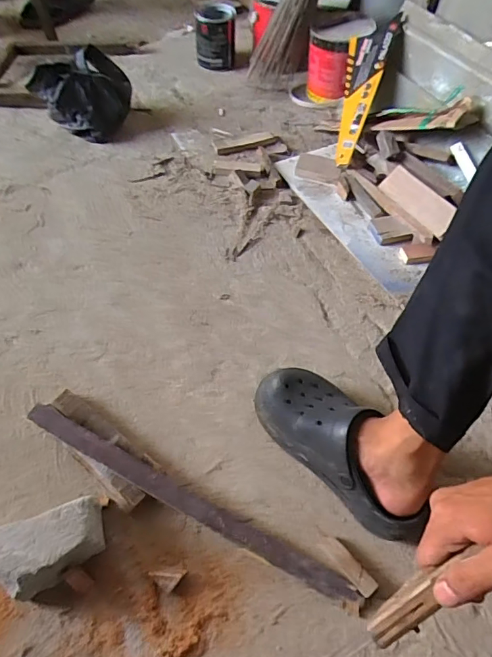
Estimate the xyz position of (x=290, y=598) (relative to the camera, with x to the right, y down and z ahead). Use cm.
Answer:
(5.5, 33.2, 55.3)

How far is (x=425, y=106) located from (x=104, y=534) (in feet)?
3.219

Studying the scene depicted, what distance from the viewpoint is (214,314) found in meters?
0.784

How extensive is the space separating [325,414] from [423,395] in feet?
0.445

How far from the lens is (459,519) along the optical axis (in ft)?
1.036

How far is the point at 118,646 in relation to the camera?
52.5 cm

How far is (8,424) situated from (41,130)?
2.415 ft

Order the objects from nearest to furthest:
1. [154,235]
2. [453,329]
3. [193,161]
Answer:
[453,329], [154,235], [193,161]

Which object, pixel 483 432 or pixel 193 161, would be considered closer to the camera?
pixel 483 432

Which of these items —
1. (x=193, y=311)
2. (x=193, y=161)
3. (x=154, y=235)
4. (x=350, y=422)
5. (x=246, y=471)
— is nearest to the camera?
(x=350, y=422)

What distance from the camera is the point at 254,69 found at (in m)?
1.183

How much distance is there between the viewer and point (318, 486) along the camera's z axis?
2.066ft

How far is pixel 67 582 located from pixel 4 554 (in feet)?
0.265

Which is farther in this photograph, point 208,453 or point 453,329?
point 208,453

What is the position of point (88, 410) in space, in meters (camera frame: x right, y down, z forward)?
(-0.233, 0.121, 0.662)

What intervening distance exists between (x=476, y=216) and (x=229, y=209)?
1.762ft

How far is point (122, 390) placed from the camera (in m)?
0.707

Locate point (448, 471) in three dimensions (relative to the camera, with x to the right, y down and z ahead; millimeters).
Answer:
(296, 209, 654)

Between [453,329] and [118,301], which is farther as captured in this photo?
[118,301]

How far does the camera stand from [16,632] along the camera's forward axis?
533mm

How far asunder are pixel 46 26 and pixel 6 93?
1.076 feet

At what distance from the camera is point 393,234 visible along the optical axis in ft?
2.843

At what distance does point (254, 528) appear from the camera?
58.1 cm
